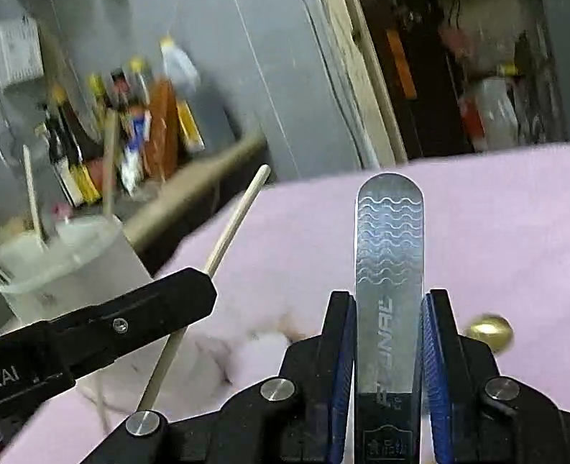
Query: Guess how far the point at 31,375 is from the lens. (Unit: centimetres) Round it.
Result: about 10cm
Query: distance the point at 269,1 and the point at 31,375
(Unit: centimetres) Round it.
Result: about 78cm
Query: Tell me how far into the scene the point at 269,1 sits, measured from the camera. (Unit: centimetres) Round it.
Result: about 73cm
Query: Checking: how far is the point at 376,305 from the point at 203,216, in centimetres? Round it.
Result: about 73cm
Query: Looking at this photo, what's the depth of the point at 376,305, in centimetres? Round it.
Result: about 12cm
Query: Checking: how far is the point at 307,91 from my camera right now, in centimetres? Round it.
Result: about 80cm
